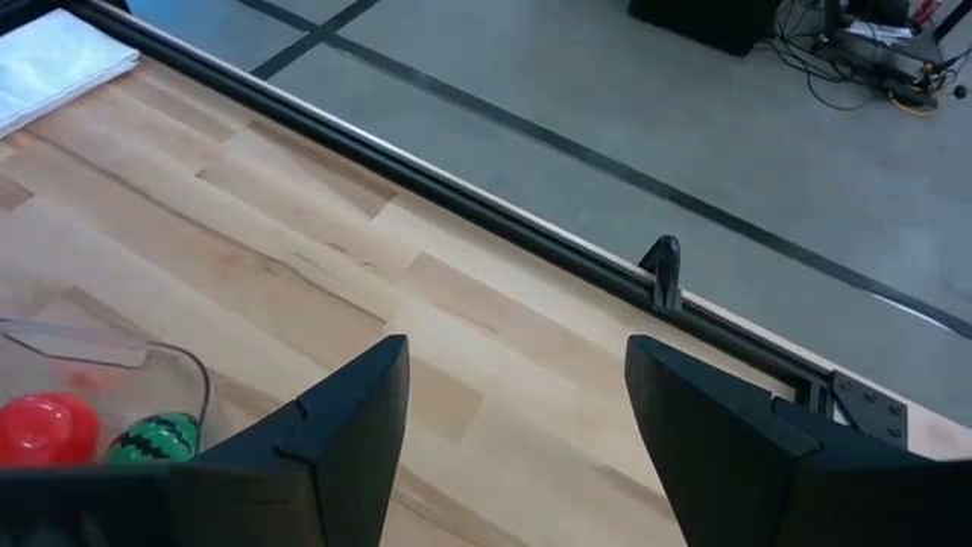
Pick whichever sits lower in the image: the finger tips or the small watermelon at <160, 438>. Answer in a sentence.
The small watermelon at <160, 438> is lower in the image.
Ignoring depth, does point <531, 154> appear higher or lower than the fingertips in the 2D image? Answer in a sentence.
In the 2D image, point <531, 154> appears higher than the fingertips.
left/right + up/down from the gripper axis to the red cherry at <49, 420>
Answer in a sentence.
It's 267 mm left and 128 mm down in the gripper's frame.
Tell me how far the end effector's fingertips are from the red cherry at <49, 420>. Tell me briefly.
328 mm in a straight line.
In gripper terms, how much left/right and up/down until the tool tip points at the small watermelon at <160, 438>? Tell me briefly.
Go 192 mm left and 128 mm down.
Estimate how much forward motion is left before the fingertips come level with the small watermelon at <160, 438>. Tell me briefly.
Something like 127 mm.
